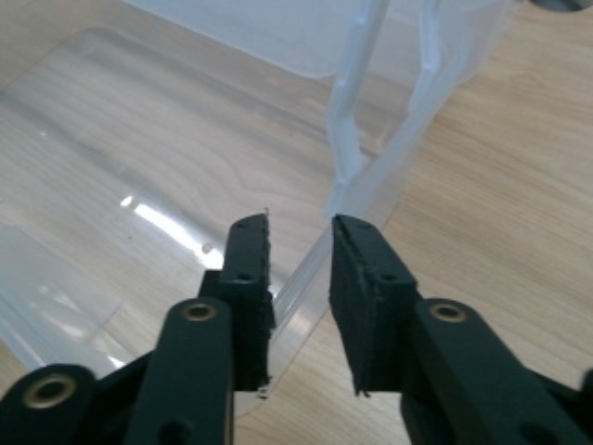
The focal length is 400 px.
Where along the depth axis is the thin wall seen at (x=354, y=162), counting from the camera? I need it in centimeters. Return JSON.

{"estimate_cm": 24.6}

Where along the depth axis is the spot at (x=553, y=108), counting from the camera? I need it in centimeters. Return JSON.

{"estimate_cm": 26.0}

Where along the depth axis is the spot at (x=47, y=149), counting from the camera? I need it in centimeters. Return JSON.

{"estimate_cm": 26.8}

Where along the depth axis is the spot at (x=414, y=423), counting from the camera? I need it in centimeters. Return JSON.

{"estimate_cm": 7.1}

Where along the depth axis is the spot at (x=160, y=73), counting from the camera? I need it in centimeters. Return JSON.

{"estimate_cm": 29.8}

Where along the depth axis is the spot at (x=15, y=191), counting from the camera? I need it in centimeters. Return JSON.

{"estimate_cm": 25.2}

